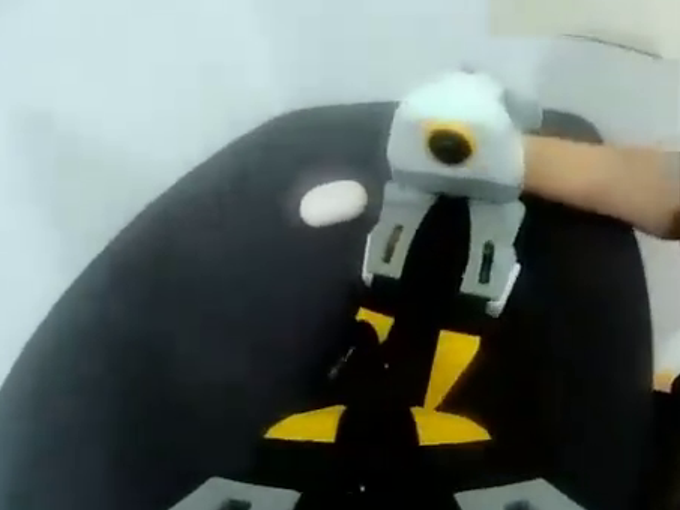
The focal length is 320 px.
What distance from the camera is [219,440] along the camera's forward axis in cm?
16.2

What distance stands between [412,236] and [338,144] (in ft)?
1.023

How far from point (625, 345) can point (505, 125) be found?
0.152m

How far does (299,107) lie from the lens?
72.5cm

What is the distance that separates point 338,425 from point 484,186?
143 mm

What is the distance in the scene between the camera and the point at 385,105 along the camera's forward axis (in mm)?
570

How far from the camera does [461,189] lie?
0.173 metres

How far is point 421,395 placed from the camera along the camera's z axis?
13.8cm

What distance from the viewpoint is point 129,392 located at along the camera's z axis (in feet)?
0.671

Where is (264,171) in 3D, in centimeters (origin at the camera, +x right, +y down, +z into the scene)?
(-11.1, -12.1, 44.7)

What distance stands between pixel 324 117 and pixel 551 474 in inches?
25.14

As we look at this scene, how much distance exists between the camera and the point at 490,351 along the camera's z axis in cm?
16.3

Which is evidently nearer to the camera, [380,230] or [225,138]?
[380,230]

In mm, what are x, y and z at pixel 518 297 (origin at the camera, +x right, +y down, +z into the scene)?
(116, 28, 184)

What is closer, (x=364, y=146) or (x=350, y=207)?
(x=350, y=207)

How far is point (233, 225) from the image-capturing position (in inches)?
13.73
